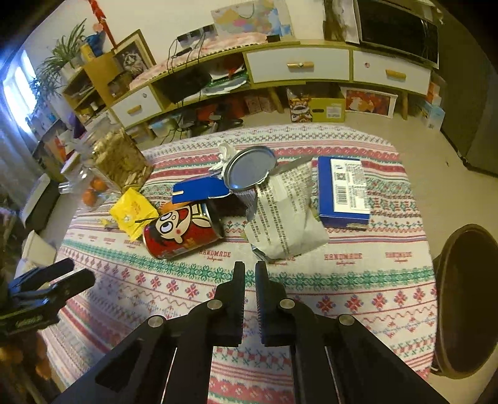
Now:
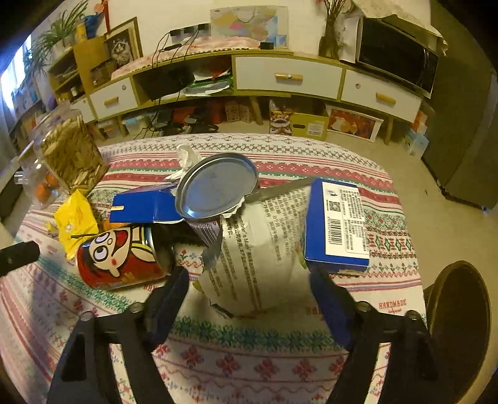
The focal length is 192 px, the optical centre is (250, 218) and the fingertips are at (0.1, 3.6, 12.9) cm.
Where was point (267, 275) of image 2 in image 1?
[289, 222]
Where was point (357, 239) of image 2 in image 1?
[359, 199]
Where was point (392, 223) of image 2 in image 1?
[397, 189]
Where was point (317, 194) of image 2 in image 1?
[325, 168]
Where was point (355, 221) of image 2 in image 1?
[358, 186]
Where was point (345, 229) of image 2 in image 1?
[349, 193]
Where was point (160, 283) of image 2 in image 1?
[212, 247]
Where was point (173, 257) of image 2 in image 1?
[222, 227]
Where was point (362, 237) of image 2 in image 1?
[364, 198]
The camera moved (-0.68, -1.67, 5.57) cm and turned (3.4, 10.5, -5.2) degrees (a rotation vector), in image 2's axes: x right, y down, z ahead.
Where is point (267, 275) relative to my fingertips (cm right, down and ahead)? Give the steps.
Same point in image 1: (289, 222)
Lens distortion: small
Corrected for the turn = (289, 222) rotated by (-3.4, -10.5, 5.2) degrees = (252, 235)
Parallax in y = 235 − 275 = -40 px
Pixels from centre = 235 − 218 = 17 px
Depth = (focal length × move down − pixels from centre × move ahead) / parallax = (192 × (-1.67) − 17 × 5.57) / (-40) = (-320.64 − 94.69) / (-40) = -415.33 / (-40) = 10.4 cm
Right of the camera = (x − centre x) × depth / focal length = (267 − 250) × 10.4 / 192 = 0.9 cm
Down from the camera = (y − centre y) × depth / focal length = (275 − 218) × 10.4 / 192 = 3.1 cm
Offset = (right, down, depth) − fingertips = (0.9, 3.1, 10.4) − (0.1, 3.6, 12.9) = (0.8, -0.5, -2.5) cm
Between the fingers? maybe
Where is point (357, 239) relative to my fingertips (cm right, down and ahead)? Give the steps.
Same point in image 1: (359, 199)
Lens distortion: too large to triangulate
Depth by eye ≈ 13.8 cm
Right of the camera ≈ 8.7 cm
Down from the camera ≈ 1.7 cm
Offset = (right, down, depth) − fingertips = (8.7, 1.7, 13.8) − (0.1, 3.6, 12.9) = (8.6, -1.9, 0.9) cm
Between the fingers? no
